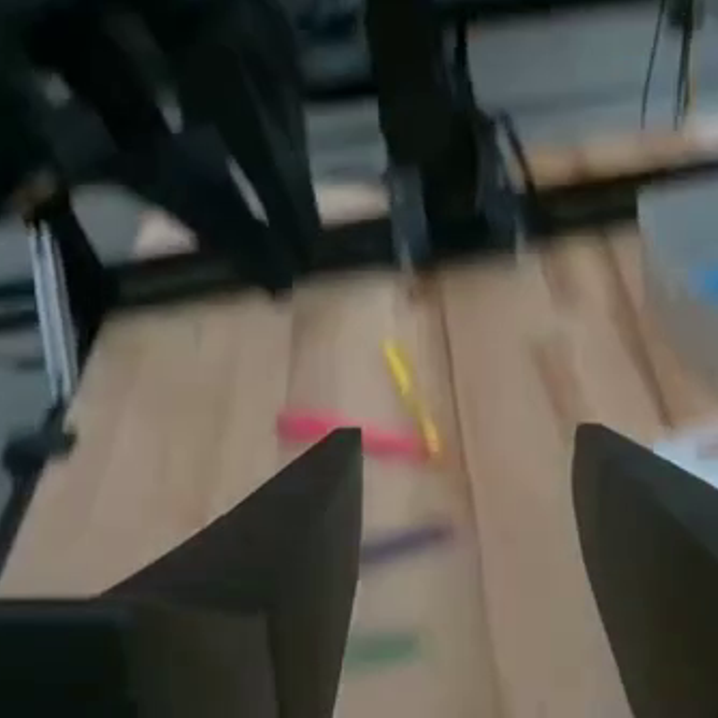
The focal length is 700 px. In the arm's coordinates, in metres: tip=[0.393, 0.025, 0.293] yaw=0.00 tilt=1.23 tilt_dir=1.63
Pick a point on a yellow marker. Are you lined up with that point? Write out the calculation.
Yellow marker: at (411, 394)
Where the gripper would land, going straight down: below the image
Offset right in the image ~ -0.059 m
Offset up in the image ~ 0.314 m
Image right, in the arm's axes = (cos(yaw), sin(yaw)) = (cos(0.00), sin(0.00)) = (1.000, 0.000)
Image up, in the arm's axes = (-sin(yaw), cos(yaw)) = (0.000, 1.000)
Move = offset right * image right + offset up * image up = -0.059 * (1.000, 0.000) + 0.314 * (0.000, 1.000) = (-0.059, 0.314) m
Goal = tip + move = (0.393, 0.025) + (-0.059, 0.314) = (0.334, 0.339) m
Distance to move = sqrt((-0.059)**2 + 0.314**2) = 0.319 m
Lined up (within 0.02 m)? 0.319 >= 0.02, so no
